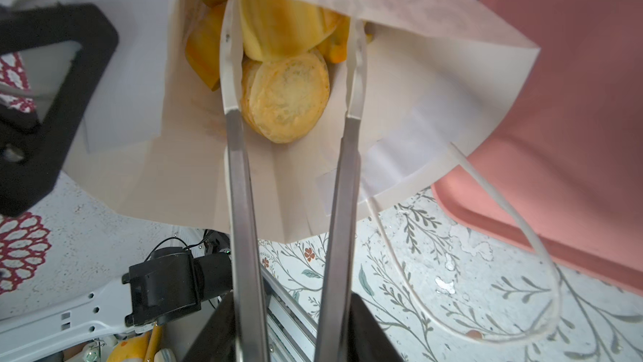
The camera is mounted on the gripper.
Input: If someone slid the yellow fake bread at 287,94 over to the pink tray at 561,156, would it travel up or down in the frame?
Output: down
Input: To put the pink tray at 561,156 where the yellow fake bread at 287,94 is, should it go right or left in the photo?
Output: left
